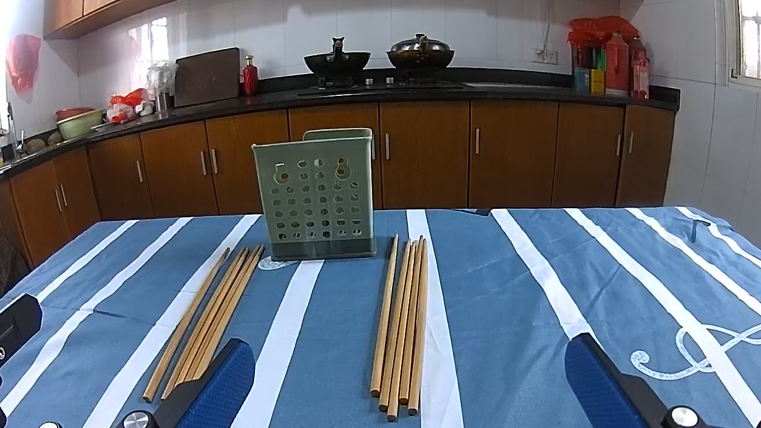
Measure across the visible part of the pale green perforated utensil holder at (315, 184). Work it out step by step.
Actual size: about 12.4 cm
Edges: (261, 198), (371, 191)
Size in pixels = sqrt((371 - 261)^2 + (198 - 191)^2) = 110 px
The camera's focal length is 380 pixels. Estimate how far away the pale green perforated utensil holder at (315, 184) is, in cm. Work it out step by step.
Depth = focal length * actual size / size in pixels = 380 * 12.4 / 110 = 42.8 cm
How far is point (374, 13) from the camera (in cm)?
173.6
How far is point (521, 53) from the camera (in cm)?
188.2
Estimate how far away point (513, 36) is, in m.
1.838
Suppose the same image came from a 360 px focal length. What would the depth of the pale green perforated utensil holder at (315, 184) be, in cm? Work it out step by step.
Depth = focal length * actual size / size in pixels = 360 * 12.4 / 110 = 40.6 cm
